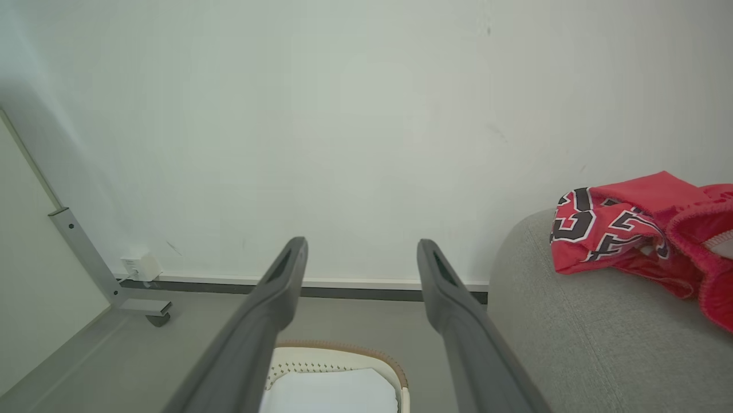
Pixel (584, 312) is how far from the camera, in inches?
Its depth is about 11 in.
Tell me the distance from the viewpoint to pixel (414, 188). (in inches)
Close to 23 in.
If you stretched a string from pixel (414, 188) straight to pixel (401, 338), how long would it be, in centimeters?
Around 35 cm.
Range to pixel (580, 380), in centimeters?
The depth is 23 cm.
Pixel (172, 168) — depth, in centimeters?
Its depth is about 70 cm.
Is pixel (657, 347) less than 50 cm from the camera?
yes
